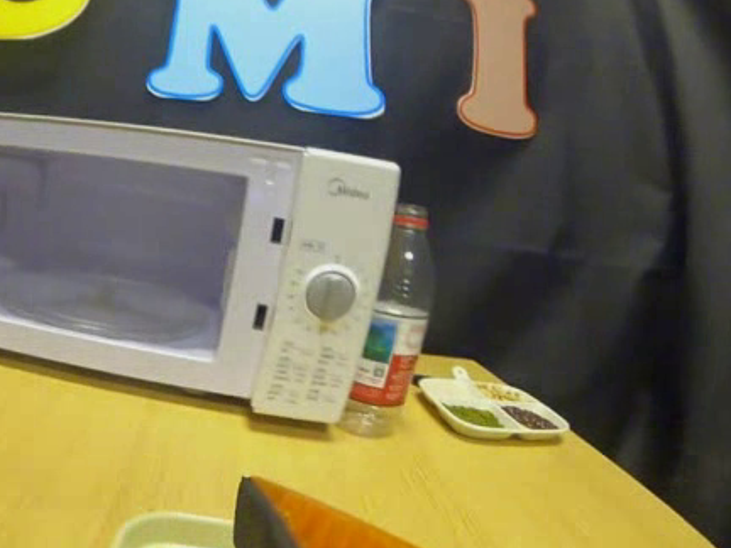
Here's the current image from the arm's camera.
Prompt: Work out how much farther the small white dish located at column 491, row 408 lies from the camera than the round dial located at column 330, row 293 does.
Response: The small white dish located at column 491, row 408 is more remote from the camera than the round dial located at column 330, row 293 by 15.6 centimetres.

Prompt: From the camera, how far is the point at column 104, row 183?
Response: The camera is separated from the point at column 104, row 183 by 44.5 centimetres.

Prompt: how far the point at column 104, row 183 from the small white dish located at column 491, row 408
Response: From the point at column 104, row 183 to the small white dish located at column 491, row 408 it is 47.0 centimetres.

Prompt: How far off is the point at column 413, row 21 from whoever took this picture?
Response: The photo places the point at column 413, row 21 at a depth of 77.7 centimetres.

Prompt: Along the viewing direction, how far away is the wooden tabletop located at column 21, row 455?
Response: The wooden tabletop located at column 21, row 455 has a depth from the camera of 28.0 centimetres.

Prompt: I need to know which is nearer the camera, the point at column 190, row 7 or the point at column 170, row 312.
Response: The nearer to the camera, of the point at column 190, row 7 and the point at column 170, row 312, is the point at column 170, row 312.

